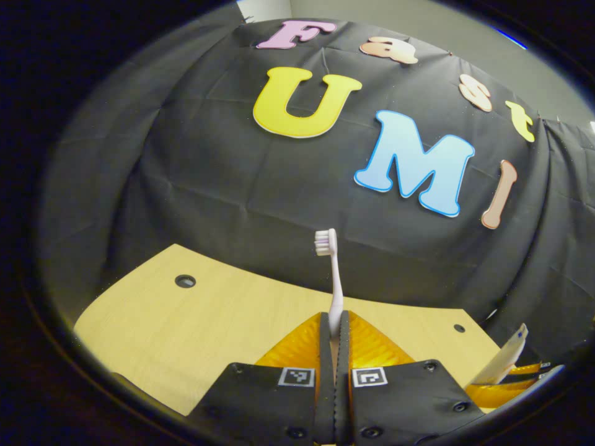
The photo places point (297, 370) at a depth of 6.1 centimeters.
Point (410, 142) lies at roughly 55.9 centimeters from the camera.
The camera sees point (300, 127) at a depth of 59.6 centimeters.
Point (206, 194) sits 67.9 centimeters from the camera.
